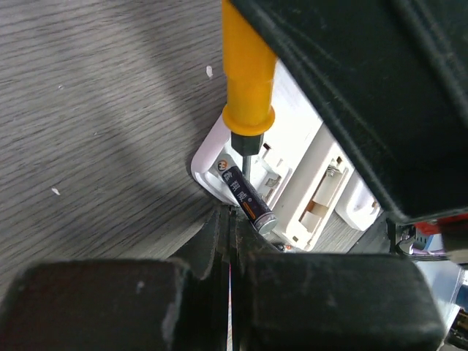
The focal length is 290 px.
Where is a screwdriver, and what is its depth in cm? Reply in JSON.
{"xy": [249, 61], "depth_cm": 7.6}
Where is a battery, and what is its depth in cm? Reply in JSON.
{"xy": [257, 211], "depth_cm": 12.3}
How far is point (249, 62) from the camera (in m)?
0.076
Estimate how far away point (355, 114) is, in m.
0.068
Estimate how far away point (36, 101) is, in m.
0.093
